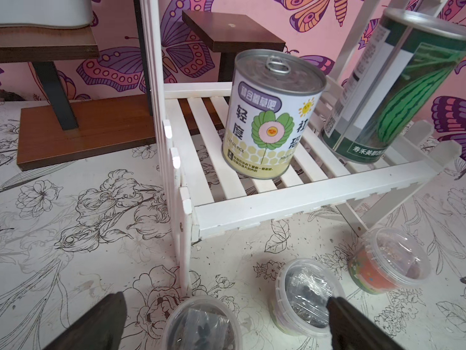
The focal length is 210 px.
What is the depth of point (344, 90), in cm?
22.8
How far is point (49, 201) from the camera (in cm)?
30.5
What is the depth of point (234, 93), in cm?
17.2
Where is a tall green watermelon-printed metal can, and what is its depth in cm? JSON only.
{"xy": [418, 45], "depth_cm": 16.5}
